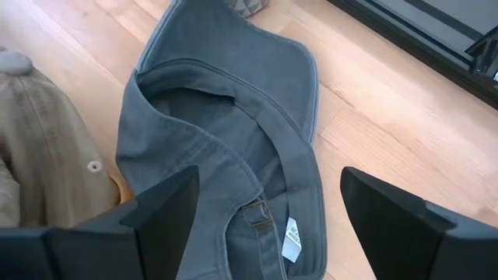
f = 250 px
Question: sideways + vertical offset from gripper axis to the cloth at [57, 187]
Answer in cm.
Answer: You'd move 13.1 centimetres left and 2.9 centimetres down.

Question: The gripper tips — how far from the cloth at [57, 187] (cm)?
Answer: 14.1 centimetres.

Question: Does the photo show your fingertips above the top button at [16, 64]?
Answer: No.

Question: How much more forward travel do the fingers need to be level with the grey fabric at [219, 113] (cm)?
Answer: 14.5 centimetres in the pointing direction.

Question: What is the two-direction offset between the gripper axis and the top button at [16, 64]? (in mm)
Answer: Go 149 millimetres left and 45 millimetres up.

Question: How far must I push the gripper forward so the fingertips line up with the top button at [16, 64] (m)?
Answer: Approximately 0.059 metres.

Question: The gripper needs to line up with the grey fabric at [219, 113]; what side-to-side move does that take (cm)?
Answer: Estimate: 3.9 centimetres left.

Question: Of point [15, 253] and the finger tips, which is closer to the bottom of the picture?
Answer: Point [15, 253] is nearer the bottom of the picture than the finger tips.

